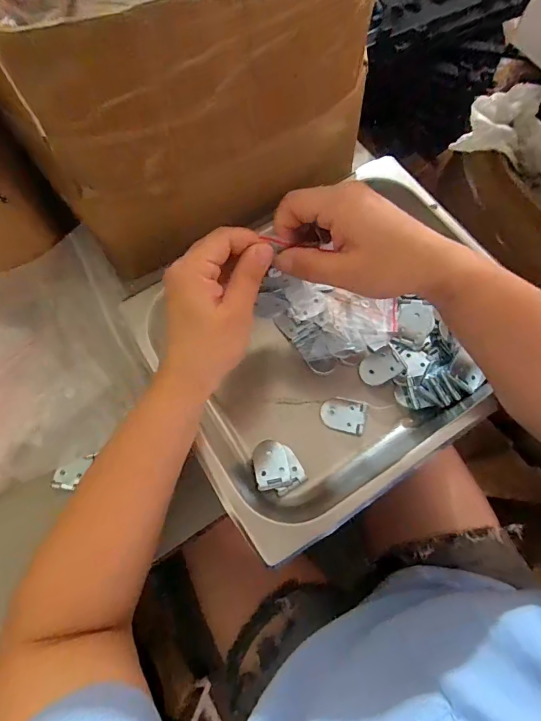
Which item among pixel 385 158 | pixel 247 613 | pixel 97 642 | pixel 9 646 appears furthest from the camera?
pixel 247 613

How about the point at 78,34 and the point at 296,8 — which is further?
the point at 296,8

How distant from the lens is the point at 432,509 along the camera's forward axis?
1.704ft

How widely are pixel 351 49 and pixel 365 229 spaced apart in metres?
0.190

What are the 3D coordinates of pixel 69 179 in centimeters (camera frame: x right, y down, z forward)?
(-16.5, -14.8, 32.2)

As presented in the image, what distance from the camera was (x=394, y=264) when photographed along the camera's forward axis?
0.864 feet

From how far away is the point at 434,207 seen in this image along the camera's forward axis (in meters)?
0.389

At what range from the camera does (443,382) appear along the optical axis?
0.368m

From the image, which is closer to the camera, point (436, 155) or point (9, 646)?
point (9, 646)

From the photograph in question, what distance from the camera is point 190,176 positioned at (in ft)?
1.224

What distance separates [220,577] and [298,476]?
228mm

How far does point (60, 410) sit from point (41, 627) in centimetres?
17.7

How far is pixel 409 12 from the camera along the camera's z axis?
530mm

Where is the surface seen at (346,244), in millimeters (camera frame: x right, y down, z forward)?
(51, -78, 263)

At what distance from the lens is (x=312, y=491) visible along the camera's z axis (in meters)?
0.355

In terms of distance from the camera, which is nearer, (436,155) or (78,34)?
(78,34)

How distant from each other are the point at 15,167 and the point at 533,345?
0.445m

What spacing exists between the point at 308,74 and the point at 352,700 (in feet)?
1.518

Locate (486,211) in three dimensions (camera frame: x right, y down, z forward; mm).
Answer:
(274, -190, 501)

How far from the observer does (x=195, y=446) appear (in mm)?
316

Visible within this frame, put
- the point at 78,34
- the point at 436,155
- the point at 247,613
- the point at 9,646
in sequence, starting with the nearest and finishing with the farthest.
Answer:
the point at 78,34 < the point at 9,646 < the point at 247,613 < the point at 436,155

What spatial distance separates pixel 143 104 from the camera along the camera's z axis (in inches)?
10.57

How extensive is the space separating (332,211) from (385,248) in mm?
43
